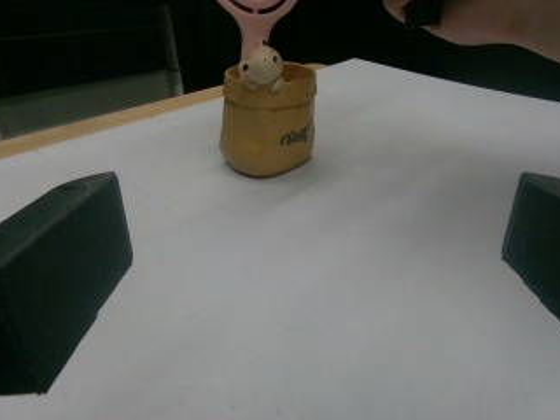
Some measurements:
The spot at pixel (258, 259) — depth, in millimeters? Roughly is fine. Don't use digits. two hundred thirty-eight millimetres
Say whether the tan pouch-shaped holder seen at (268, 121) is located less than 600 millimetres from the camera that shot this. yes
How much distance separates the camera from the spot at pixel (319, 168), in millimeters? Roughly is fine. Don't use digits. three hundred thirty-nine millimetres
Which is the far one, the spot at pixel (237, 268) or the spot at pixel (149, 350)? the spot at pixel (237, 268)
Check: the spot at pixel (490, 343) nearer than 400 millimetres to camera? yes
What's the distance to the spot at pixel (98, 168) from the camera position, in millimeters? Roughly is fine. Don't use digits. three hundred thirty-nine millimetres
Is the camera more than 100 millimetres away from the spot at pixel (212, 244)? yes
What is the distance between the spot at pixel (258, 259) and the tan pouch-shaped holder seen at (268, 121), measured point to point, in millimeters? Roughly is fine. Don't use digits. one hundred fifteen millimetres
